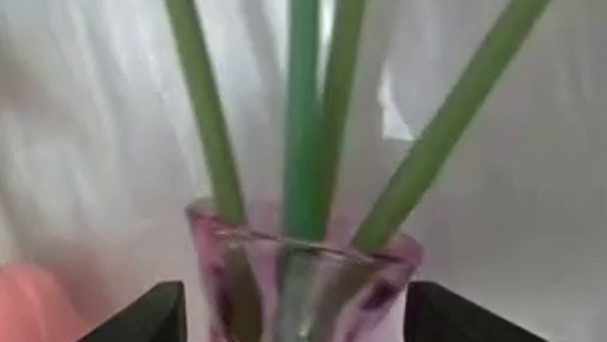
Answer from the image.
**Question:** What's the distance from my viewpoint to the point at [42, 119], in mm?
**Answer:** Looks like 133 millimeters.

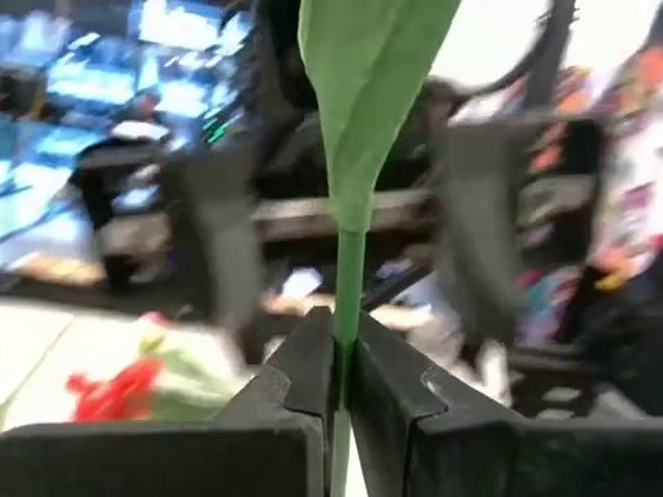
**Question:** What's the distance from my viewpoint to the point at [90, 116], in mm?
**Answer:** Looks like 3499 millimeters.

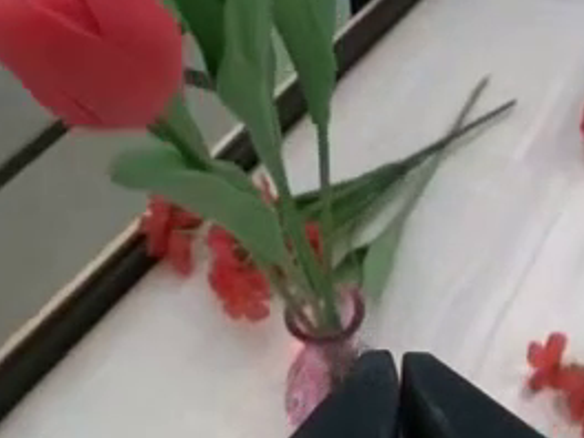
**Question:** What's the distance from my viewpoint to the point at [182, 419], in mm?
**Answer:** Looks like 421 millimeters.

